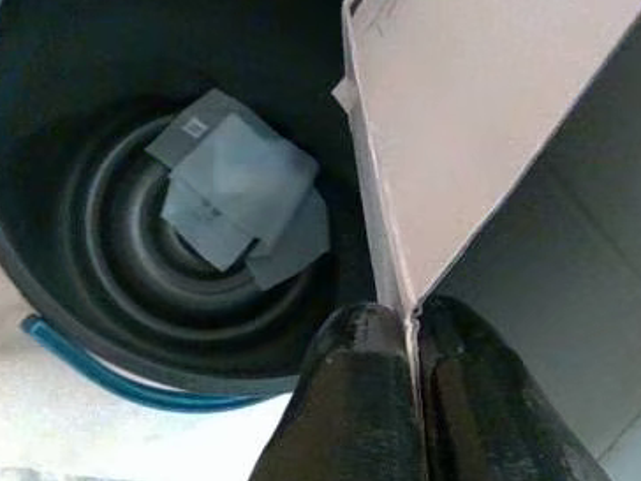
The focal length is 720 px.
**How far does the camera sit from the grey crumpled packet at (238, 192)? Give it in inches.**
About 25.1 inches.

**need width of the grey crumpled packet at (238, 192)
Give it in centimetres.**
About 17.3 centimetres.

